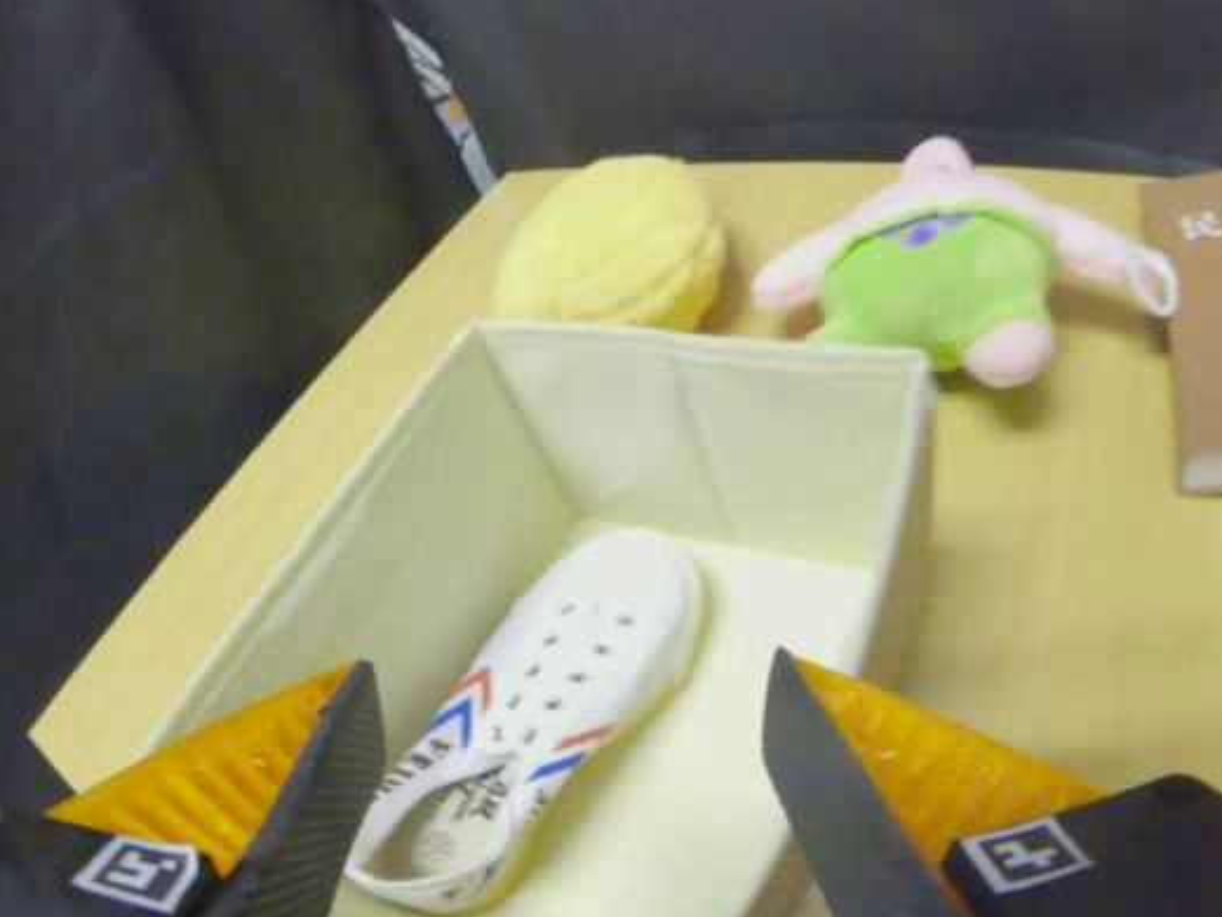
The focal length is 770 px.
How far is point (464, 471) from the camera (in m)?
0.334
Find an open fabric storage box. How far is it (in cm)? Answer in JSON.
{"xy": [703, 445], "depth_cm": 32.3}
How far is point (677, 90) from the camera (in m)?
0.765
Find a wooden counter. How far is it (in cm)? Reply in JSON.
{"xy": [1126, 612], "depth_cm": 28.6}
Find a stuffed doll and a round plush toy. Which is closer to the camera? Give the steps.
Stuffed doll: pixel (950, 269), depth ≈ 36.5 cm
Round plush toy: pixel (612, 243), depth ≈ 50.6 cm
Compare the depths: 36.5 < 50.6
Closer to the camera: stuffed doll
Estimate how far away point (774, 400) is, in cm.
27.7
